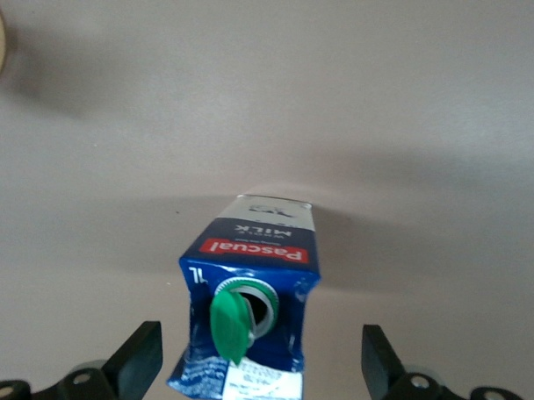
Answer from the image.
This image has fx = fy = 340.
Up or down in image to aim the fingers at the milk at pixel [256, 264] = up
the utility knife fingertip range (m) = not found
